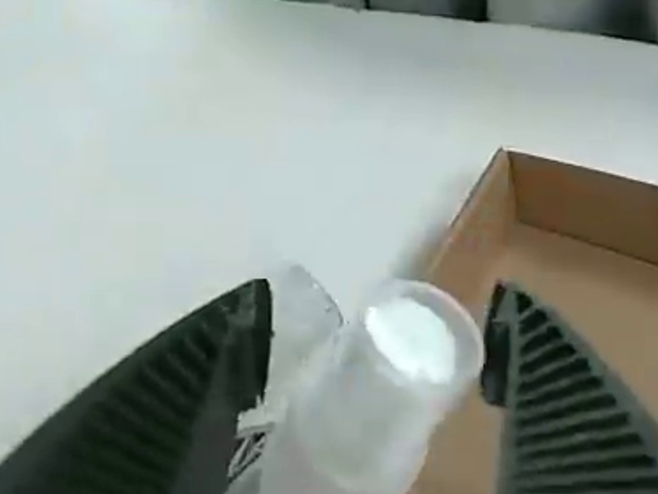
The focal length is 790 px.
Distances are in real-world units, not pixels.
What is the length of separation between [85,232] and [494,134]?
0.236 meters

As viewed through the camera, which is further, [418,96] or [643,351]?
[418,96]

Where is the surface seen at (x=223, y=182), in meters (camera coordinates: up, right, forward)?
(0.037, -0.061, 0.453)

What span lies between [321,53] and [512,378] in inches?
16.61

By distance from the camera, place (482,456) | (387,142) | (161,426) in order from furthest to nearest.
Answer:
(387,142) → (482,456) → (161,426)

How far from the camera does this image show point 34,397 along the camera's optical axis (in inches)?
15.38

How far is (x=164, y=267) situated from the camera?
42.4 centimetres

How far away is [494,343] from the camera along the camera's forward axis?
123 mm

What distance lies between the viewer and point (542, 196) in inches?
14.23

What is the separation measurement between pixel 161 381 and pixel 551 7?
417 millimetres

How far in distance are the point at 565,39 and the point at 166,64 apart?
0.259 m

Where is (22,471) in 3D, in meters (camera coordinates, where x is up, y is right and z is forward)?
(-0.024, -0.033, 0.088)

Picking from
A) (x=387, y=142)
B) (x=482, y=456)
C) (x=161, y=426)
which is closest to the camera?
(x=161, y=426)

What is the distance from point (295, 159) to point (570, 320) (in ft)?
0.594

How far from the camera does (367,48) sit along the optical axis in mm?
499

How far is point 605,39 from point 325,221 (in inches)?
7.66

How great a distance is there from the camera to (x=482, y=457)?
0.323 metres

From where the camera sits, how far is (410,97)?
1.518ft

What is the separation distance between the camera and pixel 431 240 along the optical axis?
1.304 feet

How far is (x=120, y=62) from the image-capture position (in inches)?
21.50

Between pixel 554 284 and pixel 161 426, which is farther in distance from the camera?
pixel 554 284

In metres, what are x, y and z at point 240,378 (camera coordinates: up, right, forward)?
(-0.020, -0.014, 0.124)

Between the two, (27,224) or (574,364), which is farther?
(27,224)
